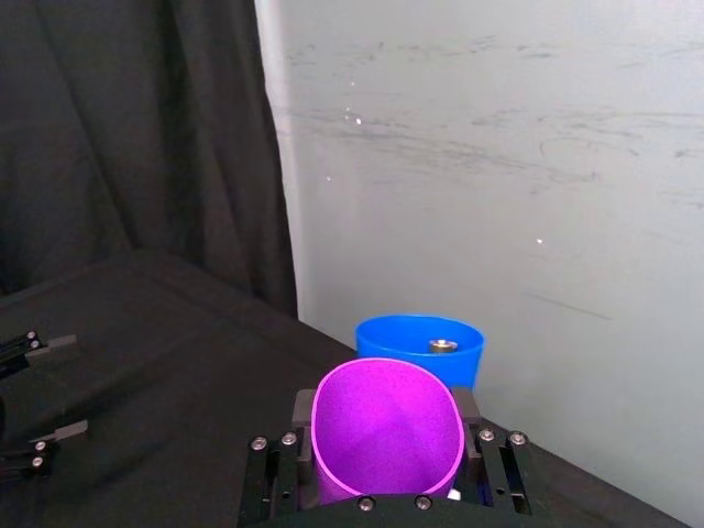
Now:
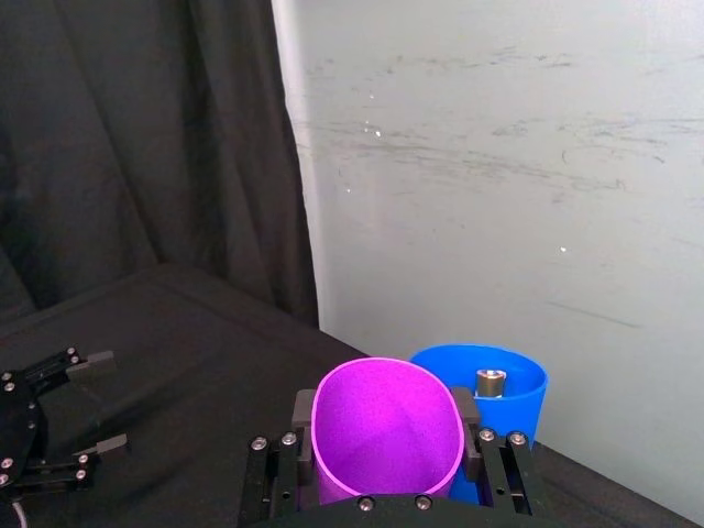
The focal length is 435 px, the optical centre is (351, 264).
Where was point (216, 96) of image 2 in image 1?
[193, 78]
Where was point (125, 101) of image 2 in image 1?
[98, 80]
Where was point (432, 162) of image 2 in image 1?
[412, 151]
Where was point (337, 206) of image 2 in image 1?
[316, 194]
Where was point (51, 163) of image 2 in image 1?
[17, 141]
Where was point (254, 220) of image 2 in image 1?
[232, 207]
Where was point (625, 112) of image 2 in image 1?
[602, 105]
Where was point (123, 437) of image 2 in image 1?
[84, 423]
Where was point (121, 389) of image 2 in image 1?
[88, 376]
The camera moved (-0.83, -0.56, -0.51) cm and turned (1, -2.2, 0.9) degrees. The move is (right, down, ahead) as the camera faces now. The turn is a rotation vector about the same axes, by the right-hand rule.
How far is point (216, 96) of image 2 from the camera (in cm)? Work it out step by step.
Match in image 1: (193, 78)
Lens distortion: small
Corrected for the turn = (193, 78) rotated by (-1, 2.2, -0.9) degrees = (210, 92)
Parallax in x = 210 − 216 = -6 px, too small to triangulate
Depth ≈ 75.6 cm
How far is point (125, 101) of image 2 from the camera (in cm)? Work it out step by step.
Match in image 1: (98, 80)
Lens distortion: small
Corrected for the turn = (98, 80) rotated by (-1, 2.2, -0.9) degrees = (119, 96)
Parallax in x = 119 − 125 = -6 px, too small to triangulate
Depth ≈ 67.1 cm
